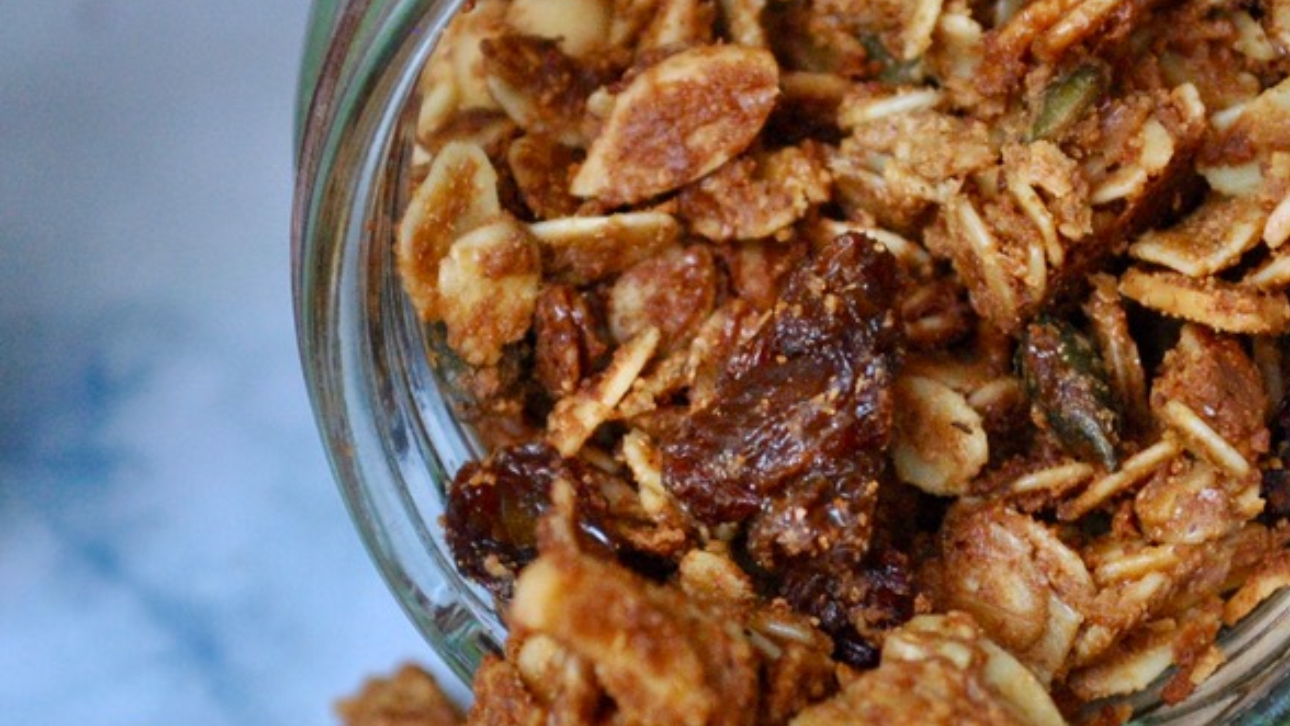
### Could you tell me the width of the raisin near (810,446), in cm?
roughly 1.4 cm

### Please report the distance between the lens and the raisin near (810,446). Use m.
roughly 0.247 m

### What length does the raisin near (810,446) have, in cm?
roughly 2.5 cm

